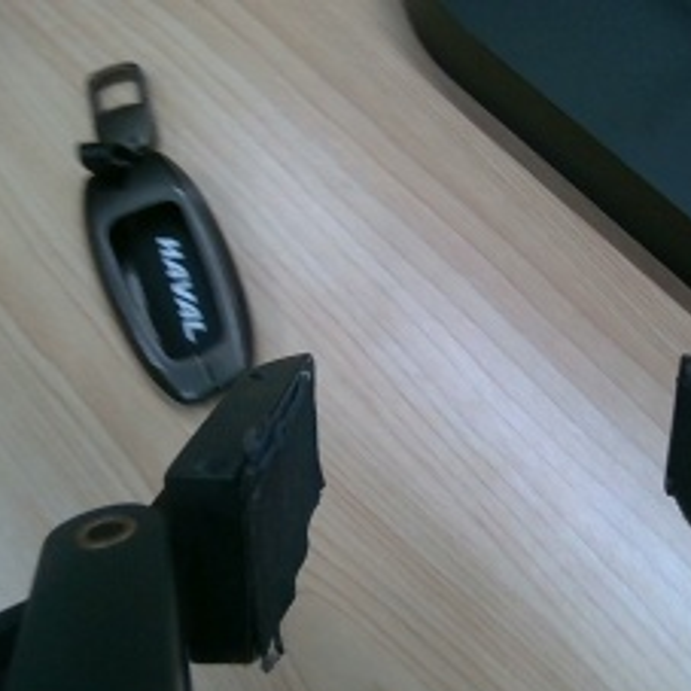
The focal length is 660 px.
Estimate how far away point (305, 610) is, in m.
0.196
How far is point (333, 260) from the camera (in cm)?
23.0
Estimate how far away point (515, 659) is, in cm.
19.4
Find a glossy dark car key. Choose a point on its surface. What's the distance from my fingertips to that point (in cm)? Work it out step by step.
Where the fingertips would meet: at (489, 403), depth ≈ 11.2 cm
Glossy dark car key: at (165, 269), depth ≈ 20.9 cm
Forward = object depth − fingertip depth = 20.9 − 11.2 = 9.7 cm
Right of the fingertips ≈ -9.5 cm
Down from the fingertips ≈ -3.7 cm
Straight-line distance = √(forward² + right² + down²) = √(9.7² + (-9.5)² + (-3.7)²) = 14.1 cm
